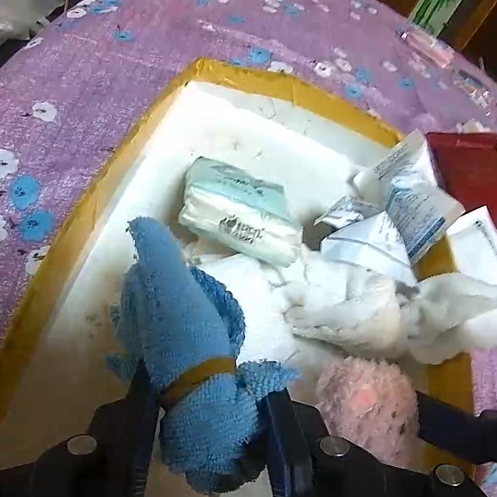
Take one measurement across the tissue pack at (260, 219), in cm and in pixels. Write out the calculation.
Actual size ≈ 5.3 cm
Edge pixels: (184, 188), (302, 236)
Apparent size = √((302 - 184)² + (236 - 188)²) = 127 px
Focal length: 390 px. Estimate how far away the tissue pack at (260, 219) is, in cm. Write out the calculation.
Distance from the camera = focal length × actual size / apparent size = 390 × 5.3 / 127 = 16.3 cm
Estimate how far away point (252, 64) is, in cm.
30.8
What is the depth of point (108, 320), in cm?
16.5
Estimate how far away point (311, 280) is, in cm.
16.9
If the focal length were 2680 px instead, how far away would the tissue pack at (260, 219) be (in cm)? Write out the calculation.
Distance from the camera = focal length × actual size / apparent size = 2680 × 5.3 / 127 = 111.8 cm
